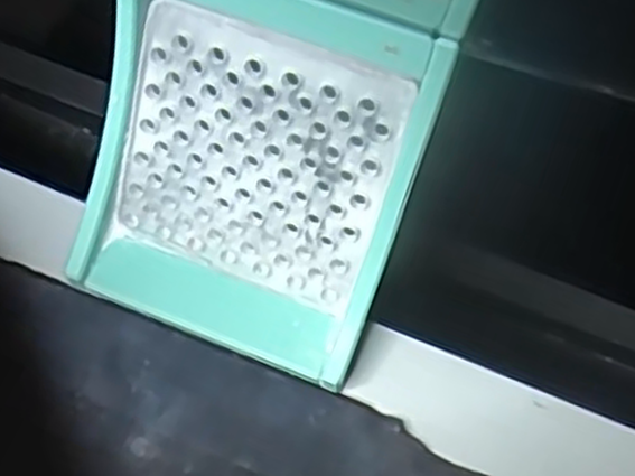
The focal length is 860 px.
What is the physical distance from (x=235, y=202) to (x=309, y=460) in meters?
0.064

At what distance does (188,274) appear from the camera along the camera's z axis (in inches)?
8.54

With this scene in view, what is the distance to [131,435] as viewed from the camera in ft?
0.677

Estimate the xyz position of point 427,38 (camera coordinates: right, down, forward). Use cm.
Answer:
(2.1, -3.9, 16.7)

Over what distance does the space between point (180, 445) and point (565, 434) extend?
0.305ft

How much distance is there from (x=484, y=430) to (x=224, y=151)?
3.63 inches

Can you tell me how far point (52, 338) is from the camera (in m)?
0.214

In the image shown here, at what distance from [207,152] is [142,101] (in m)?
0.020

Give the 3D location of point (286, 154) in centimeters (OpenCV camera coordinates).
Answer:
(-0.7, -1.9, 19.8)

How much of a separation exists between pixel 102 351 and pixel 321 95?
0.278 ft

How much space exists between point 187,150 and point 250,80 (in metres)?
0.025

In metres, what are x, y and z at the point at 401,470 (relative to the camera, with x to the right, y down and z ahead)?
(0.019, 0.055, 0.204)

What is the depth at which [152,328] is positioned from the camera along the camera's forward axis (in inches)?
8.47

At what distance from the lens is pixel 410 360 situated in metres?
0.217

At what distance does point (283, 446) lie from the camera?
206mm

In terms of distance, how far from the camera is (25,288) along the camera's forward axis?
0.711 feet

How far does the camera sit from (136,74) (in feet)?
0.647

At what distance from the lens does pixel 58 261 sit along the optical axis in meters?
0.241
